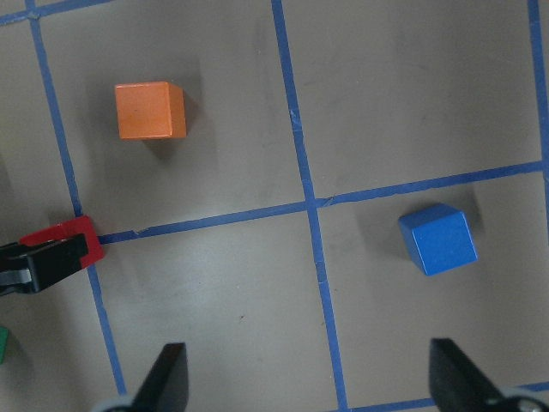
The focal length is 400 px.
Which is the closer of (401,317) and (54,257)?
(54,257)

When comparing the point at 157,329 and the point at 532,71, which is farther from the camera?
the point at 157,329

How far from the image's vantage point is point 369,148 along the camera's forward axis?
40.0 centimetres

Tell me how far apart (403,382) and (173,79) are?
1.322 ft

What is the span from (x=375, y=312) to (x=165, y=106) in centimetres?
29.6

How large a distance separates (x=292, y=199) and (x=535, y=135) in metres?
0.247

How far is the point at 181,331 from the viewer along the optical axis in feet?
1.446

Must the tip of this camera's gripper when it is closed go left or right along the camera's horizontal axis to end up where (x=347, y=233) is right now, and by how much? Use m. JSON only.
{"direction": "right", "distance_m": 0.063}

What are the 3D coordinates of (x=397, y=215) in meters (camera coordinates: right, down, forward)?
(0.124, 0.010, 0.409)

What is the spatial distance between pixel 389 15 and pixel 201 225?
0.280 m

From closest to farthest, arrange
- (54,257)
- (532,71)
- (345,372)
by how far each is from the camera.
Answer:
(54,257) < (532,71) < (345,372)

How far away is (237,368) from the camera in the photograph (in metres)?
0.444

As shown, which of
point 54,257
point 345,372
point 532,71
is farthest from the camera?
point 345,372

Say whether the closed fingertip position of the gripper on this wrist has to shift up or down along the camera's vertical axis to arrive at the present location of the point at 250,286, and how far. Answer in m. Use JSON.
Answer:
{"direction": "down", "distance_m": 0.028}

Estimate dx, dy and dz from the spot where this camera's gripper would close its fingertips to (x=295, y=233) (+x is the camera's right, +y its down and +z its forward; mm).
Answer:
(8, -29, 257)

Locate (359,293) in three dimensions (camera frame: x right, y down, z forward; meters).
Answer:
(0.089, 0.092, 0.423)

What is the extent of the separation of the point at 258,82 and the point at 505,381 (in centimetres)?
41.2

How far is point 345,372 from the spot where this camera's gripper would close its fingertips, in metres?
0.311

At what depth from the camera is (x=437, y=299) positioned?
420mm

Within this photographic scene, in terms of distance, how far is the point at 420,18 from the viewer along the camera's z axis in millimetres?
380

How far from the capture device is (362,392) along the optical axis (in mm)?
440

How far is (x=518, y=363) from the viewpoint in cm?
42.6

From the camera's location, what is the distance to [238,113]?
402 millimetres

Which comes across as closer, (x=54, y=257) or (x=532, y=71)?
(x=54, y=257)

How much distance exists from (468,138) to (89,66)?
386 millimetres

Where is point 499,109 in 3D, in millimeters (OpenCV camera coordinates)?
(218, -94, 388)

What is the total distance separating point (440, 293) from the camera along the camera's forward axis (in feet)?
1.375
